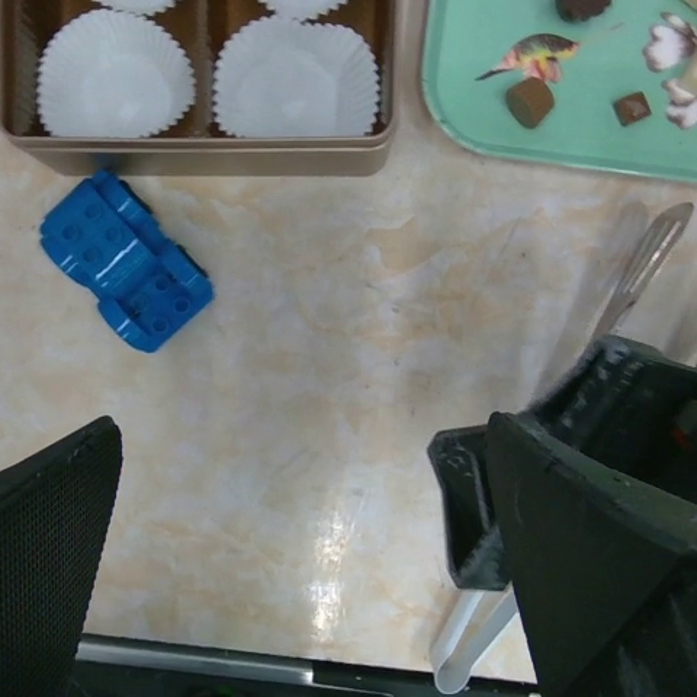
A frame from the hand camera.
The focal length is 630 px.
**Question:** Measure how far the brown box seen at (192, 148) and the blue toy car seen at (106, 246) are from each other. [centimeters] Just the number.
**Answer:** 6.7

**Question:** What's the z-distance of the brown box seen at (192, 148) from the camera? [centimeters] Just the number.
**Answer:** 31.4

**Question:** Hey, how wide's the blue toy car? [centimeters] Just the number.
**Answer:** 5.0

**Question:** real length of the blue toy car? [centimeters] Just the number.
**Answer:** 9.0

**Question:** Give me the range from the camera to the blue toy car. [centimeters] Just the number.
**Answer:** 32.6

